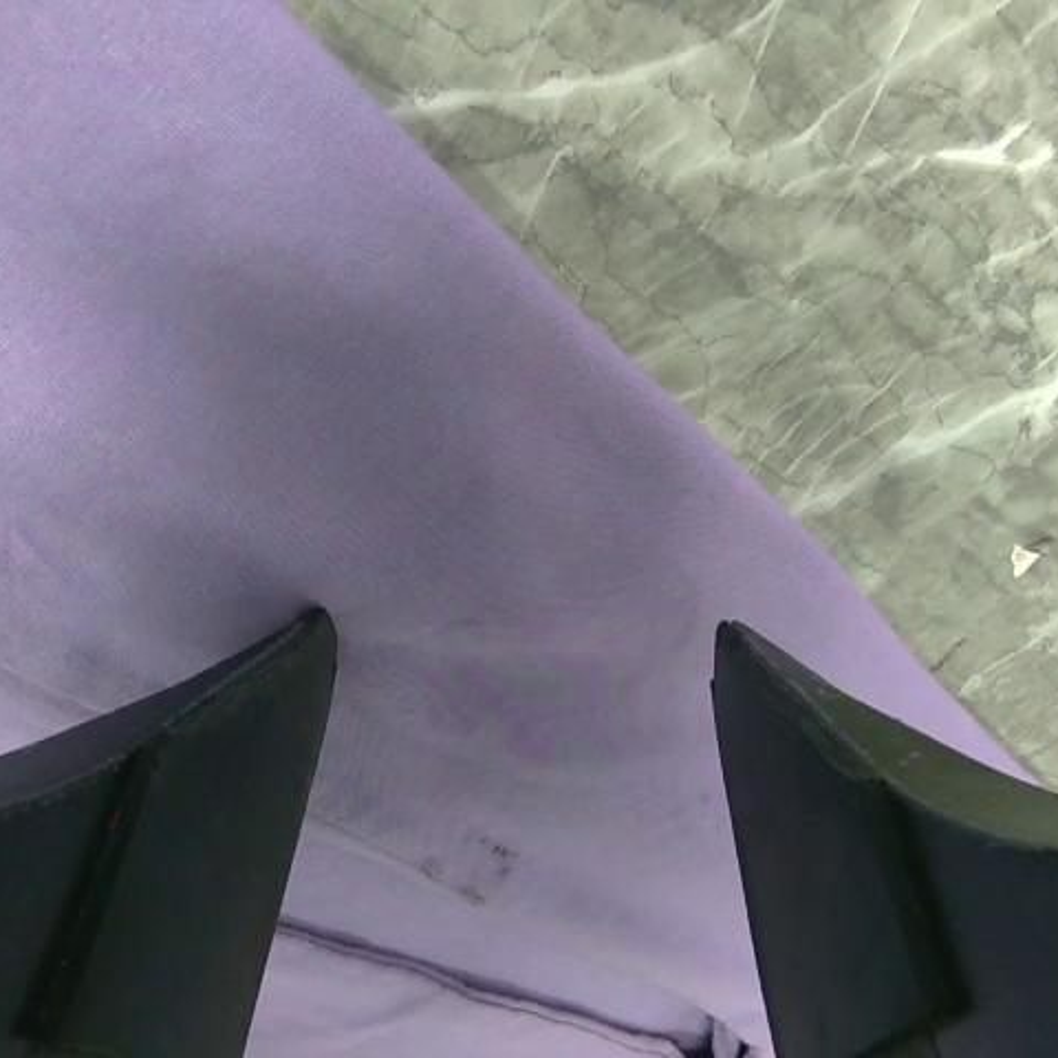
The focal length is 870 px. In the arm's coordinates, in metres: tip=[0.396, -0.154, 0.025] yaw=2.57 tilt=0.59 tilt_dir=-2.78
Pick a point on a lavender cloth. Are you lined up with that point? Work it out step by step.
Lavender cloth: at (206, 369)
Where the gripper would land: (500, 611)
Gap right in the image: about -0.043 m
Gap up in the image: about 0.047 m
Image right, in the arm's axes = (cos(yaw), sin(yaw)) = (cos(2.57), sin(2.57)) = (-0.841, 0.541)
Image up, in the arm's axes = (-sin(yaw), cos(yaw)) = (-0.541, -0.841)
Move = gap right * image right + gap up * image up = -0.043 * (-0.841, 0.541) + 0.047 * (-0.541, -0.841) = (0.011, -0.063) m
Target = tip + move = (0.396, -0.154) + (0.011, -0.063) = (0.407, -0.217) m
Distance to move = sqrt(0.011^2 + (-0.063)^2) = 0.064 m
Lined up (within 0.02 m)? 0.064 >= 0.02, so no
